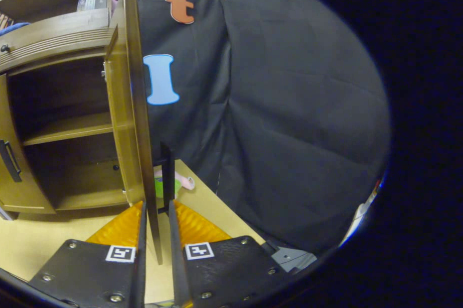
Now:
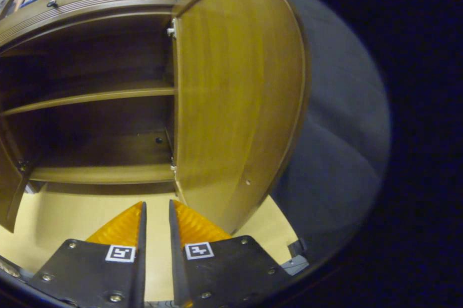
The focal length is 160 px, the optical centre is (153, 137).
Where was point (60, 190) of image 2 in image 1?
[34, 217]
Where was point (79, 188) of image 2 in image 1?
[51, 214]
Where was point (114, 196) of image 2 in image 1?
[82, 219]
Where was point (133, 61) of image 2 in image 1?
[85, 93]
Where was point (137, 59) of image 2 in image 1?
[89, 91]
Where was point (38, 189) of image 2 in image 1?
[15, 217]
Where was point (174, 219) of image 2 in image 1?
on the gripper
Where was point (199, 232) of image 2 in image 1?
on the gripper
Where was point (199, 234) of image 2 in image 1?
on the gripper
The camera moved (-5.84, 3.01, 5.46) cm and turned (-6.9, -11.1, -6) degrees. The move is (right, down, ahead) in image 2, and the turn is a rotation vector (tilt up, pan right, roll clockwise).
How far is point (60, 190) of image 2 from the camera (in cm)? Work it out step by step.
In image 1: (34, 217)
Lens distortion: too large to triangulate
Depth ~ 51.3 cm
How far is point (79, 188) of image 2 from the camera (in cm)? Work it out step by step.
In image 1: (51, 214)
Lens distortion: too large to triangulate
Depth ~ 53.1 cm
